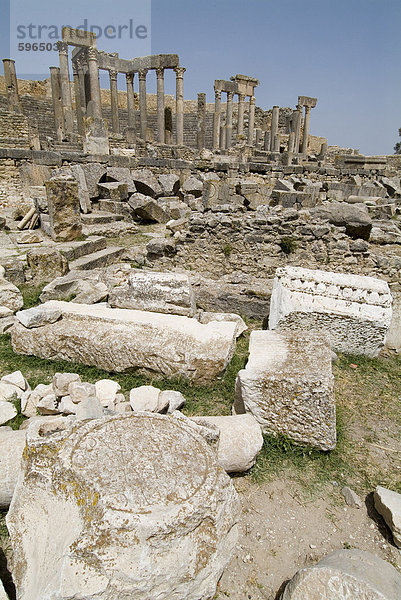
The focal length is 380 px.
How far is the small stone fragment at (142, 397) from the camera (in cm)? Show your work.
Edge pixels: (129, 398), (158, 398)
Actual size ≈ 23.7 cm
Size in pixels = 158 - 129 = 29 px
Distance from the camera = focal length * actual size / size in pixels = 380 * 23.7 / 29 = 310.6 cm
